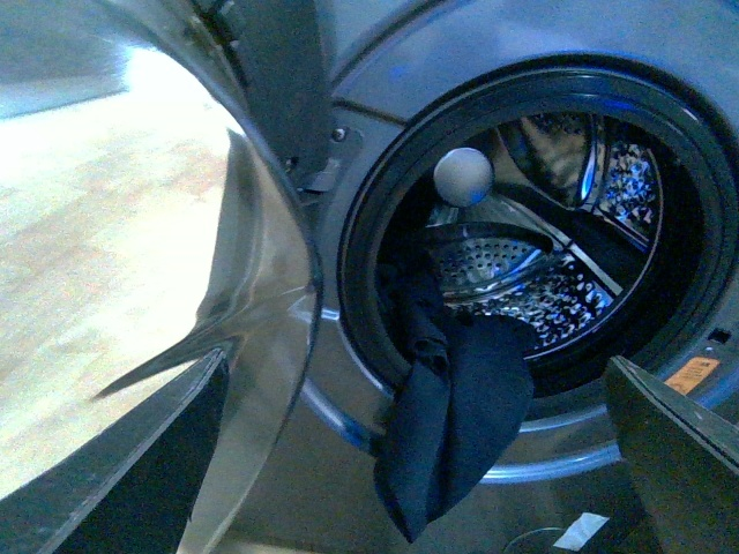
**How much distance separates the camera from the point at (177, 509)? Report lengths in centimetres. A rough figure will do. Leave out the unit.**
8

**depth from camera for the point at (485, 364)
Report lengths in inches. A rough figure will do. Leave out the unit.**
19

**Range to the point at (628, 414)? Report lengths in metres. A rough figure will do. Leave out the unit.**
0.09

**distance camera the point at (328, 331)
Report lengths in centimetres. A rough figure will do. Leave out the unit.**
44

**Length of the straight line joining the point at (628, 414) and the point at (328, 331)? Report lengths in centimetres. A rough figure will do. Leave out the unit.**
36

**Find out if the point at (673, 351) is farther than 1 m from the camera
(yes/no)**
no

